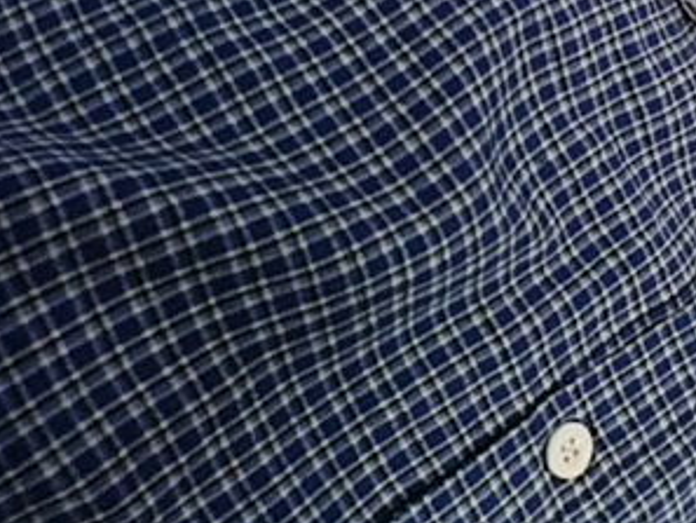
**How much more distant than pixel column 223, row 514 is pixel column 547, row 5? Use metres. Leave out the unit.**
0.033

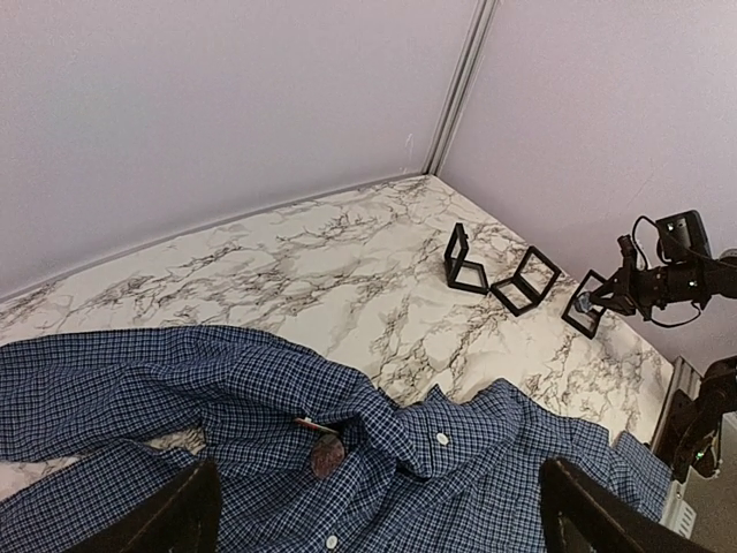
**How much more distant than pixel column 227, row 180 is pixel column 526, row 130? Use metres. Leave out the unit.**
0.158

